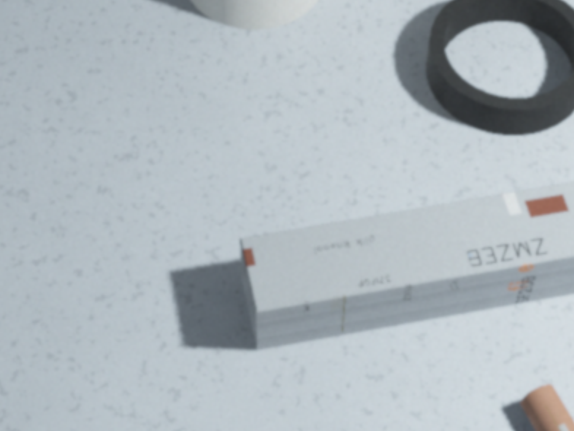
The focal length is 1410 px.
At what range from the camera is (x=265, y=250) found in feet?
2.31

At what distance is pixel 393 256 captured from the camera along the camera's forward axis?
27.71 inches

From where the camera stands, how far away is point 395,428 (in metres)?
0.70

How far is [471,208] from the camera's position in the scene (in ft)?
2.36

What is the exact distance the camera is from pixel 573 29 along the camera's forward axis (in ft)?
2.65

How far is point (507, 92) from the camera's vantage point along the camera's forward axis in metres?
0.81

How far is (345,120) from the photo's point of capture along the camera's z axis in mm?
801

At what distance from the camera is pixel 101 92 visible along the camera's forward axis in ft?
2.66
